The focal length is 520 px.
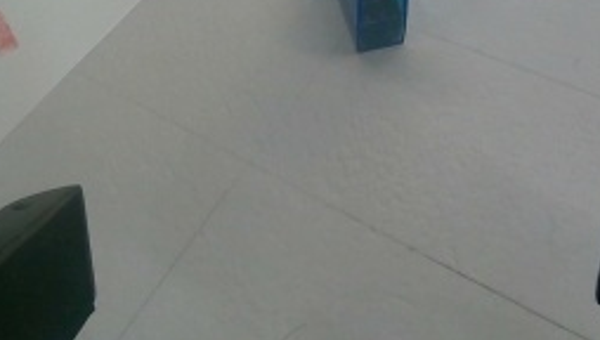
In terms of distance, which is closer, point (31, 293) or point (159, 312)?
point (31, 293)

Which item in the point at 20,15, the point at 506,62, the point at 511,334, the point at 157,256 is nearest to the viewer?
the point at 511,334

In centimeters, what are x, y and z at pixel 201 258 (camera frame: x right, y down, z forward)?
(-3.6, 3.2, 18.6)

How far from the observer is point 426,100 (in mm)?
208

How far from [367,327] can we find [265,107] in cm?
9.7

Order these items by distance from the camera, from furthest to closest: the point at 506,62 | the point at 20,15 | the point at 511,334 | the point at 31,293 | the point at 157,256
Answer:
the point at 20,15, the point at 506,62, the point at 157,256, the point at 511,334, the point at 31,293

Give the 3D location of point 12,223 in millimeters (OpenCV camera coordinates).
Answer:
(-42, 8, 74)

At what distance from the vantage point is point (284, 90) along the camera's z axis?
0.712ft

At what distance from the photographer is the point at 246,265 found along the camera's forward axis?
0.600ft

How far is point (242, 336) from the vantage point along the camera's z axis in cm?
17.1

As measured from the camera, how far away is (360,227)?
185mm

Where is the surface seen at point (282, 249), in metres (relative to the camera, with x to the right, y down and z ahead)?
(-0.006, 0.028, 0.184)

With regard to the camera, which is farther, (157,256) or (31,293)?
(157,256)

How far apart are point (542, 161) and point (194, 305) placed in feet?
0.448

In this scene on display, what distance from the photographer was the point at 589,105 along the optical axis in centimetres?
20.0

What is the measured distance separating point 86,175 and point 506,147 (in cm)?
16.6

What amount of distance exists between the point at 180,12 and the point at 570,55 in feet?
0.572

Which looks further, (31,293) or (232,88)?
(232,88)

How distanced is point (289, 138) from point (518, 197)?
8.8 centimetres

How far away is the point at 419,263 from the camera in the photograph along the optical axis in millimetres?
177

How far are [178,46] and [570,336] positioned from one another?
7.61 inches

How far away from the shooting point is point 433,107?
0.206 meters

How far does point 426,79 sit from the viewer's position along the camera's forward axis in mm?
213
